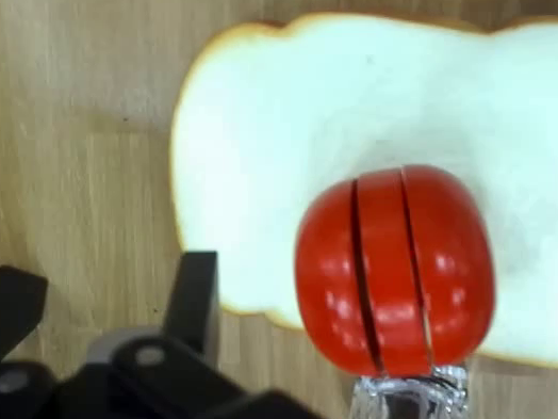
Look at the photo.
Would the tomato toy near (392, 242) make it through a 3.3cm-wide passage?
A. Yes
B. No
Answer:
B. No
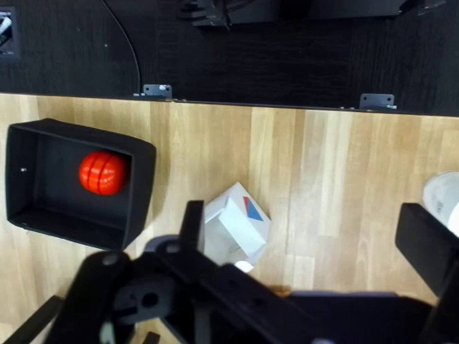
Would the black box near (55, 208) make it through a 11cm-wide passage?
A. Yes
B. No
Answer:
B. No
